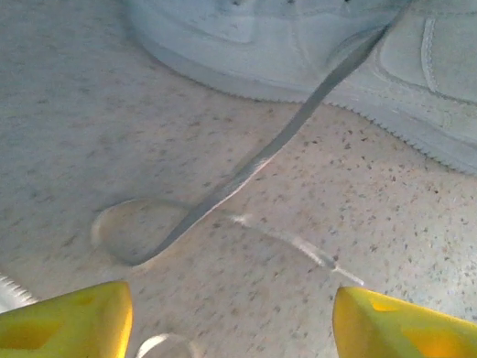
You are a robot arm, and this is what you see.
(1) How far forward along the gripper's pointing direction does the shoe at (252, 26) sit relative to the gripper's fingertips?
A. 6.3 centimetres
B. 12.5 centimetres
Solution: B
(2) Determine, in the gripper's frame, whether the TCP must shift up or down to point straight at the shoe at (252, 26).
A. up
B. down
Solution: A
